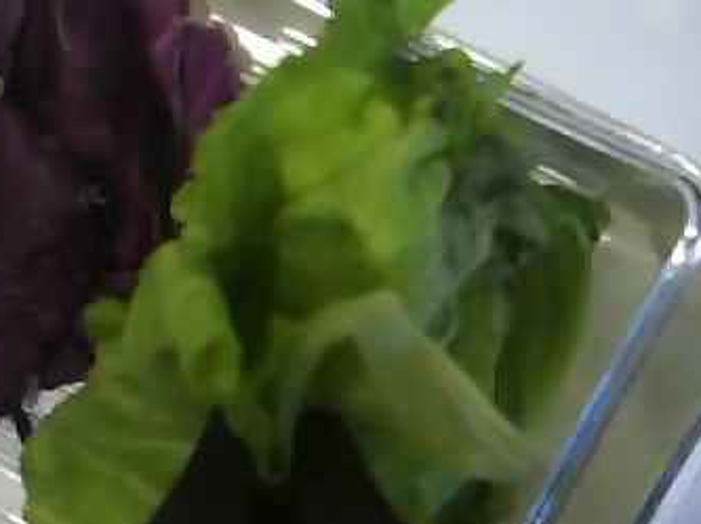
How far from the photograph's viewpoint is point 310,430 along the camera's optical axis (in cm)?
10.8

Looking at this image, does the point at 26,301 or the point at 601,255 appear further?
the point at 601,255

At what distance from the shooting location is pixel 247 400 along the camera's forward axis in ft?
0.350

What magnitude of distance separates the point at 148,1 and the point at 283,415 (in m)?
0.111

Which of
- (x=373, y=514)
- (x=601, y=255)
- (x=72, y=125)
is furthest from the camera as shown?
(x=601, y=255)

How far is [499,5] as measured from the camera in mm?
210

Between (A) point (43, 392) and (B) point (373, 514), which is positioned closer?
(B) point (373, 514)

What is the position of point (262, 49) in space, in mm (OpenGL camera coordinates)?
(-18, 44, -212)

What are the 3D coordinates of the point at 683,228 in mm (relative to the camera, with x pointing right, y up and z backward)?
(64, 7, -203)

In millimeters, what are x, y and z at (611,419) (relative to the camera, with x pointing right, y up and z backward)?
(53, -32, -217)

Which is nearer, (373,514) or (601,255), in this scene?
(373,514)

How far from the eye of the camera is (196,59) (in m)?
0.193

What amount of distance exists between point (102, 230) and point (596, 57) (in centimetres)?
10.5

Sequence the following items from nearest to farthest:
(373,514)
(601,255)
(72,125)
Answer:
(373,514) → (72,125) → (601,255)

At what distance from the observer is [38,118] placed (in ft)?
0.598

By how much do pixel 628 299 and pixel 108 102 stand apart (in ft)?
0.363

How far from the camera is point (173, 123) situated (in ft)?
0.639

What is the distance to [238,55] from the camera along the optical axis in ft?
0.696

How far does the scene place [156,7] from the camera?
0.626 feet

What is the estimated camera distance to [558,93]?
0.209 m

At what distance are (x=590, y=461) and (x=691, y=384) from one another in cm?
2.6

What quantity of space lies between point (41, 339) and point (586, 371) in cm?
10.9
